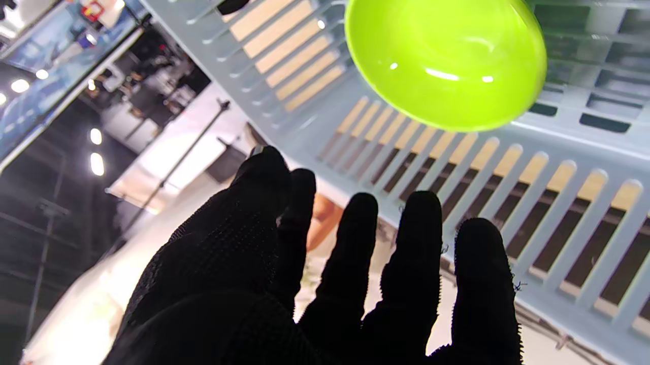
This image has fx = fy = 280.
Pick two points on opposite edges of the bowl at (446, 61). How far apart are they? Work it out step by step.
Real size ≈ 14.6 cm
Edge pixels: (356, 66), (546, 66)
Size in pixels = 546 - 356 = 190 px
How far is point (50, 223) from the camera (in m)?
3.26
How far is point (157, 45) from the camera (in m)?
3.41
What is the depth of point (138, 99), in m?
2.92
